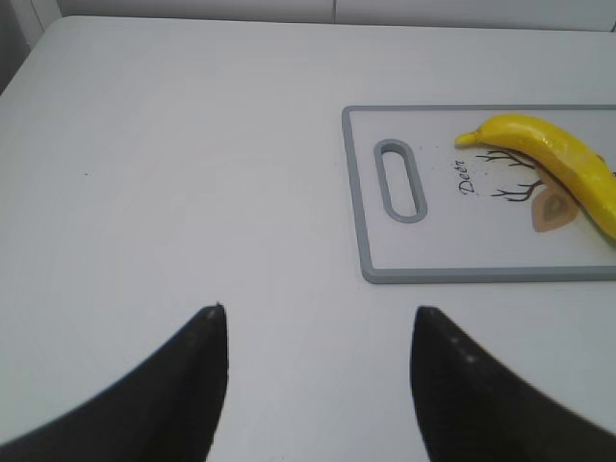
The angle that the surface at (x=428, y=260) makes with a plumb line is 89 deg.
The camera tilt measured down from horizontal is 52 deg.
